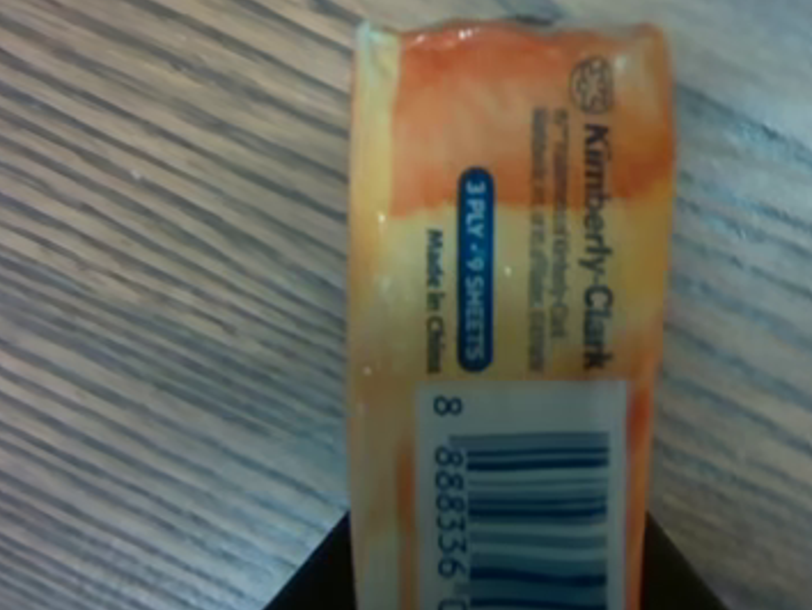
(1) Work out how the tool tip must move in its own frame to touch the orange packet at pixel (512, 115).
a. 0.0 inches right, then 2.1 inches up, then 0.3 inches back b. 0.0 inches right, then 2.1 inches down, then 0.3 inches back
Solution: a. 0.0 inches right, then 2.1 inches up, then 0.3 inches back
